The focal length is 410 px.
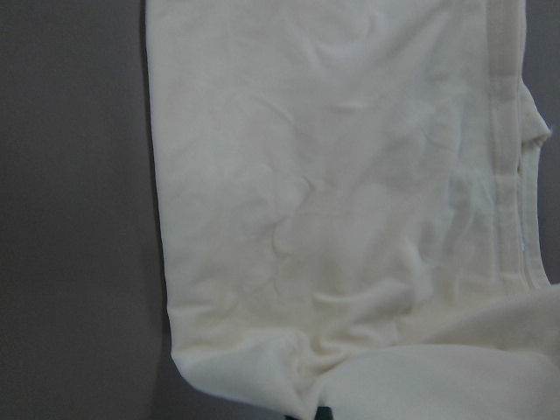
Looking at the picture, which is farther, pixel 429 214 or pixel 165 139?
pixel 429 214

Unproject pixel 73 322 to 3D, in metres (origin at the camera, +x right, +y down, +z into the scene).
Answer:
(-0.122, 0.065, 0.240)

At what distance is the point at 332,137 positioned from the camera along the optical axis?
0.898ft

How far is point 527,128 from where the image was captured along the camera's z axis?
335 mm

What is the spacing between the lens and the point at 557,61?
351 mm

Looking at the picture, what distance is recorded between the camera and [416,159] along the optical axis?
0.294 meters

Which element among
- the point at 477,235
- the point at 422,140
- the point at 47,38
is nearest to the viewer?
the point at 47,38

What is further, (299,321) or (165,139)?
(299,321)

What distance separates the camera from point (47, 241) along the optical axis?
23.5 centimetres

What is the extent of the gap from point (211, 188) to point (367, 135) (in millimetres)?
113

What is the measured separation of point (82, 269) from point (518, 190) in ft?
1.079

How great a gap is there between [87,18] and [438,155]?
0.249 m

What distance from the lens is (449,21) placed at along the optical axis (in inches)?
11.93

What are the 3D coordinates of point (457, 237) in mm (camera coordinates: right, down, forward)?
(135, 19, 311)

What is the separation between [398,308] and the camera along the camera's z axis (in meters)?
0.290

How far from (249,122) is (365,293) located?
0.462 feet

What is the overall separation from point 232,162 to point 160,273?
8.3 cm

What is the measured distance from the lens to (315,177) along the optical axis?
0.276 metres

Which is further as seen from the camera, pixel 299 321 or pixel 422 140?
pixel 422 140

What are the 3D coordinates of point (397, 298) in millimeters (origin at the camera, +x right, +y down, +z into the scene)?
(83, 61, 289)

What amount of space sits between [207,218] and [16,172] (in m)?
0.110

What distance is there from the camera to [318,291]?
0.278 meters

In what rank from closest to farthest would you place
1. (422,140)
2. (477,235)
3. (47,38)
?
1. (47,38)
2. (422,140)
3. (477,235)
